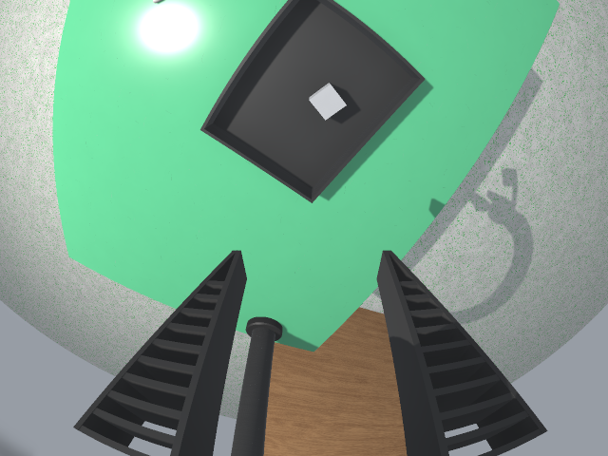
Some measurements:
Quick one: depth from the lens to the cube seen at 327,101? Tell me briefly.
About 0.294 metres.
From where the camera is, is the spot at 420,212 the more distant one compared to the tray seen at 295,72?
yes
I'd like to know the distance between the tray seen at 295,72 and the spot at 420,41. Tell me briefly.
Around 0.175 metres.
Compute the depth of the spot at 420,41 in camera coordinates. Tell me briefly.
Roughly 0.266 metres from the viewpoint.
